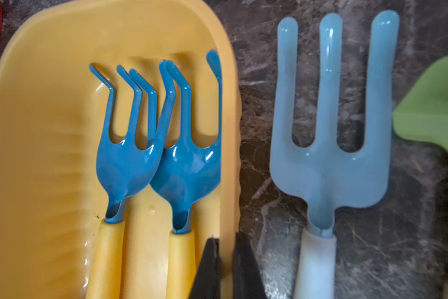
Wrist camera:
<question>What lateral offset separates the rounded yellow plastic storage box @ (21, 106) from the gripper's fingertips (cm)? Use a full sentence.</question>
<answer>Compared with the fingertips, the rounded yellow plastic storage box @ (21, 106) sits off to the side by 13.3 cm to the left.</answer>
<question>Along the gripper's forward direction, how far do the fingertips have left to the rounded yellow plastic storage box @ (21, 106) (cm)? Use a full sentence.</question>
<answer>The approach depth from the fingertips to the rounded yellow plastic storage box @ (21, 106) is about 6.6 cm.</answer>
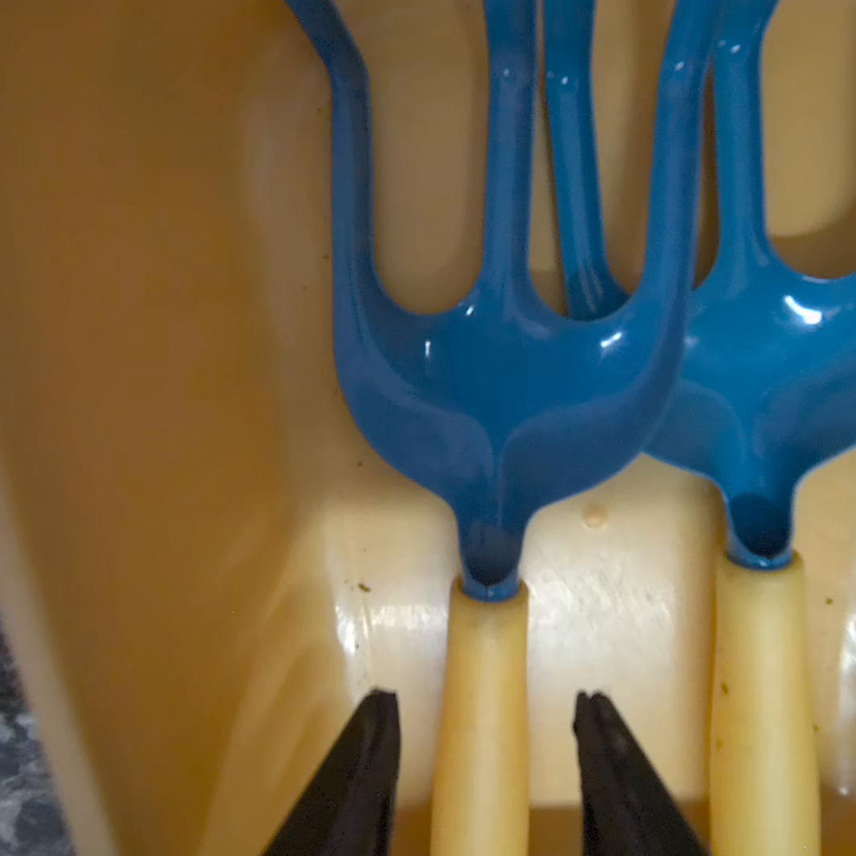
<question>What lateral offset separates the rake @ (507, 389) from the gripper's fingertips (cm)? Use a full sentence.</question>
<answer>Compared with the fingertips, the rake @ (507, 389) sits off to the side by 0.4 cm to the right.</answer>
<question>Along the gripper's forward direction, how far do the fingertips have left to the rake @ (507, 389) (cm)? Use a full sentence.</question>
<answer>The approach depth from the fingertips to the rake @ (507, 389) is about 3.9 cm.</answer>
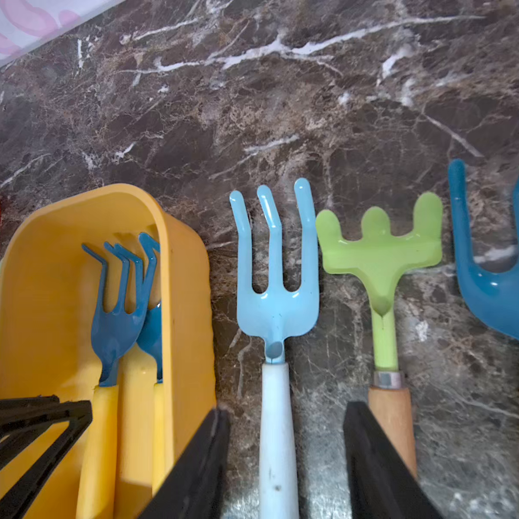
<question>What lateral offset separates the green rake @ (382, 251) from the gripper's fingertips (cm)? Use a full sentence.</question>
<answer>Compared with the fingertips, the green rake @ (382, 251) sits off to the side by 6.5 cm to the right.</answer>
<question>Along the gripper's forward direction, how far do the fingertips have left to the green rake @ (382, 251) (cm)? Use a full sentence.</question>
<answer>The approach depth from the fingertips to the green rake @ (382, 251) is about 10.6 cm.</answer>
